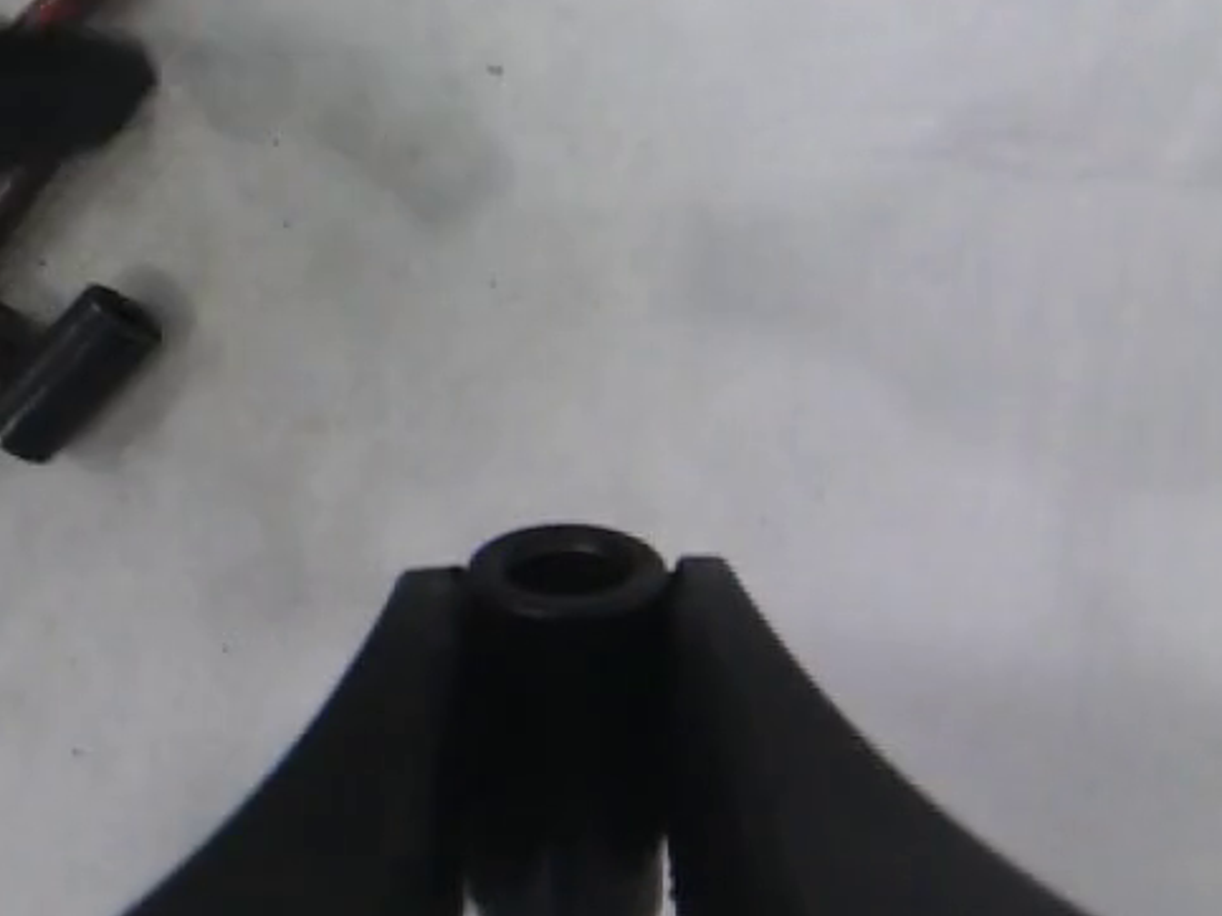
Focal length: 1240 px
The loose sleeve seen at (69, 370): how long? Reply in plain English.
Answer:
38 mm end to end.
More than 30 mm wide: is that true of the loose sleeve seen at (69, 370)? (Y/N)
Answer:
N.
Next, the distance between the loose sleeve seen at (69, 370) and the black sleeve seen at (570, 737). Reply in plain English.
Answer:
About 168 mm, straight-line.
